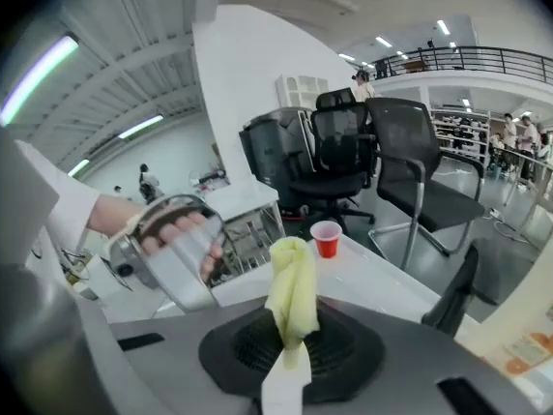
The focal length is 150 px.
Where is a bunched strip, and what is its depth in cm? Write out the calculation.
Location: (293, 293)
Edges: (269, 293), (317, 292)
Apparent size = sqrt((317 - 269)**2 + (293 - 292)**2) = 48 px
Physical size ~ 3.0 cm
Distance from the camera = focal length * physical size / apparent size = 150 * 3.0 / 48 = 9.4 cm
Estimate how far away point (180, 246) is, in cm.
9.7
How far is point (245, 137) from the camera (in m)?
1.35
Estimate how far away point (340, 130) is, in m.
1.06
